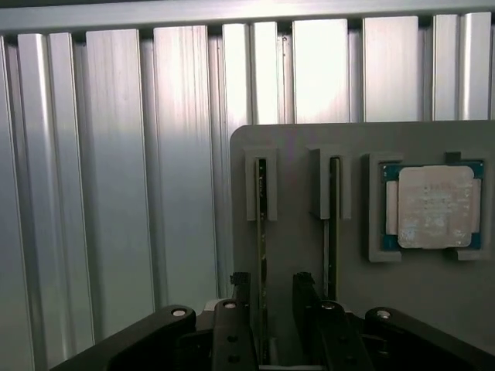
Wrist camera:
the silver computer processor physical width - 39 millimetres
